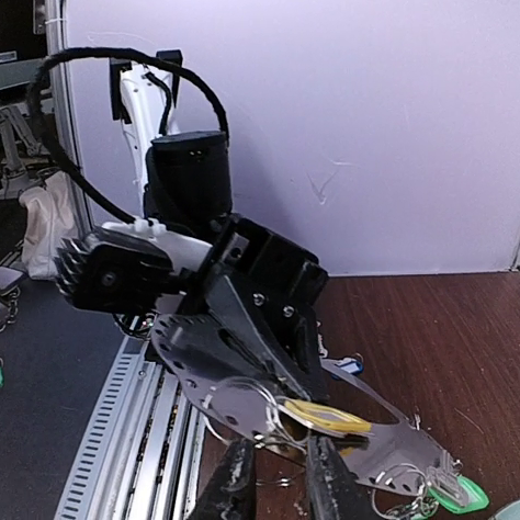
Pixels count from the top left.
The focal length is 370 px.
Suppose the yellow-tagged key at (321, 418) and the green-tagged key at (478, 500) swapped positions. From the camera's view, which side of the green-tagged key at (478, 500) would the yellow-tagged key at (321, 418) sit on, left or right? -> right
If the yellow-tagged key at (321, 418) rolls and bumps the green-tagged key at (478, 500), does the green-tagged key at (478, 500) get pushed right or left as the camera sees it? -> right
